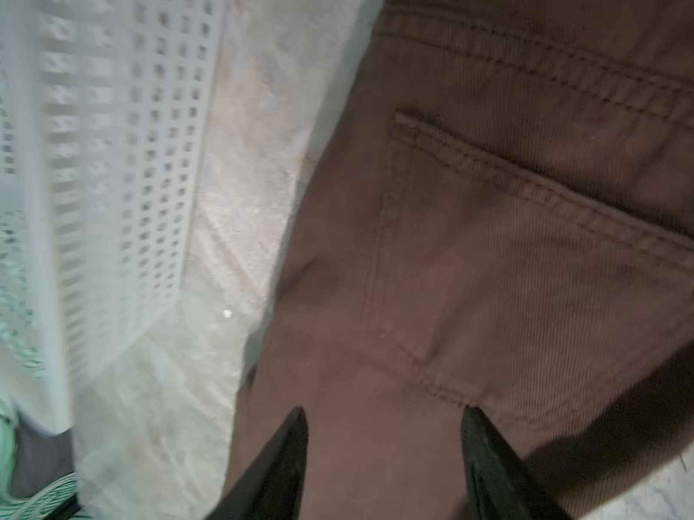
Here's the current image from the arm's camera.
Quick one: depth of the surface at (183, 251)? 25.3 centimeters
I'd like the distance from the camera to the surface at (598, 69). 8.8 centimeters
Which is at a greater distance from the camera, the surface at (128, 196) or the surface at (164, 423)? the surface at (164, 423)
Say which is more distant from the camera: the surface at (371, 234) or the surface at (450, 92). the surface at (371, 234)
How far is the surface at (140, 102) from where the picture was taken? 15.1 centimeters
